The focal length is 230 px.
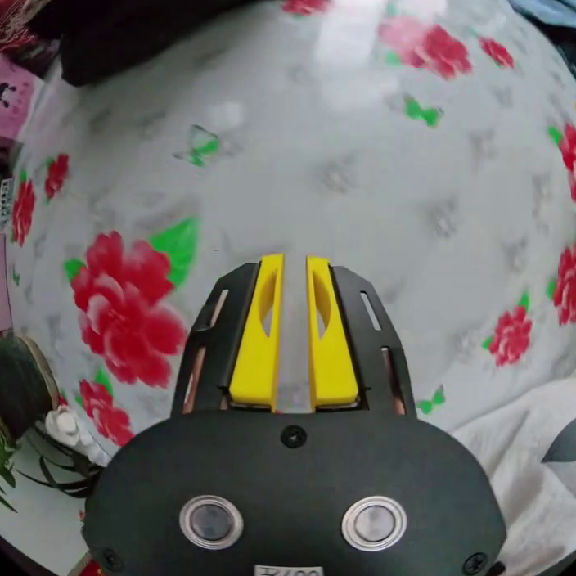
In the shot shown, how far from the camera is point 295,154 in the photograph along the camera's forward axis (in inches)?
8.31

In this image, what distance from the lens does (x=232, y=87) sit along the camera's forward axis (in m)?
0.204

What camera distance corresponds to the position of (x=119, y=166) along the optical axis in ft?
0.753

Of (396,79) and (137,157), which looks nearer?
(396,79)

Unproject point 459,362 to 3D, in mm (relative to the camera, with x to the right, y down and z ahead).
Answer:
(204, 98, 226)

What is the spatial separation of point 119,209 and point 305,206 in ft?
0.774

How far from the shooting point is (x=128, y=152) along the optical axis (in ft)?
0.741

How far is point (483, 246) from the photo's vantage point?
205 mm

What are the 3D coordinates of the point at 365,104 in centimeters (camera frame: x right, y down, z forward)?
(8.6, -20.2, 19.4)

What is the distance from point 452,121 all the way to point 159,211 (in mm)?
369

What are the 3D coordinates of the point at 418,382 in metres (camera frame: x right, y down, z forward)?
(0.149, 0.115, 0.233)

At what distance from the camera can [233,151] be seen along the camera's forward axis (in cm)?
21.6

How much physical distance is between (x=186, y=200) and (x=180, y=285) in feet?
0.309

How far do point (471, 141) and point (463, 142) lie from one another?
15 millimetres

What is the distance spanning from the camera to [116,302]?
25.5cm

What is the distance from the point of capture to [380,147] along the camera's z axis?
20.1 cm

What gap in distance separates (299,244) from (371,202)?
85 millimetres

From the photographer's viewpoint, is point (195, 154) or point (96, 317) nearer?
point (195, 154)

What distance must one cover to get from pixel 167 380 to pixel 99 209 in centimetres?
24.4

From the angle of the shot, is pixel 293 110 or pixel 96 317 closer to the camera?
pixel 293 110

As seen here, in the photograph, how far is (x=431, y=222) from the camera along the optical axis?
208 millimetres
